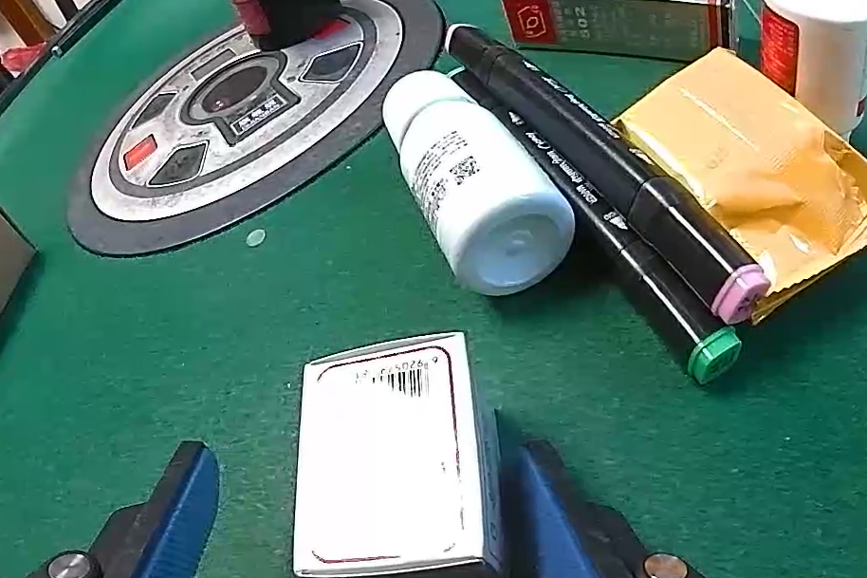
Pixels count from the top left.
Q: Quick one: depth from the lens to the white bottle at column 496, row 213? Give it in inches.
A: I'd estimate 5.3 in.
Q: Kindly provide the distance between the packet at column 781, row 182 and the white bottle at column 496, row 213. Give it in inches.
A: Estimated: 2.9 in.
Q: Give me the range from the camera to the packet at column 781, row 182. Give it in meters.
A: Depth: 0.114 m.
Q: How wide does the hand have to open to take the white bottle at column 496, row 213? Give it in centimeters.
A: Looks like 3.1 cm.
